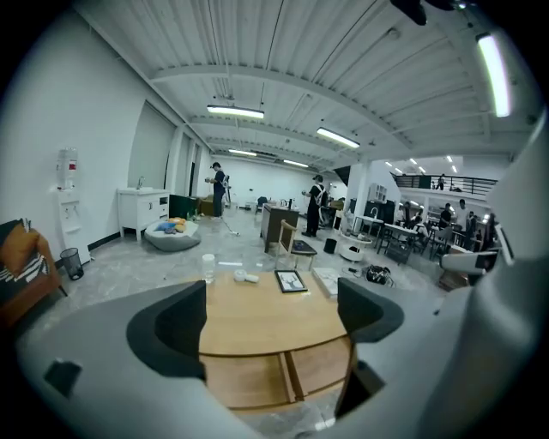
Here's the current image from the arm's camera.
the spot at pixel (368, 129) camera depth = 7.4 feet
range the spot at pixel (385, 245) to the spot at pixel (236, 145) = 20.2 feet
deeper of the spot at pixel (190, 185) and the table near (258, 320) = The spot at pixel (190, 185)
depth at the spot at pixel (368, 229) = 11.6 feet
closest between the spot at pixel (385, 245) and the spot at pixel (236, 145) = The spot at pixel (385, 245)
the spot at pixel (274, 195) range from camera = 17.7 feet
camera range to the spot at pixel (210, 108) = 6.4 feet
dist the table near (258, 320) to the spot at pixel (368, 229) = 14.2 feet
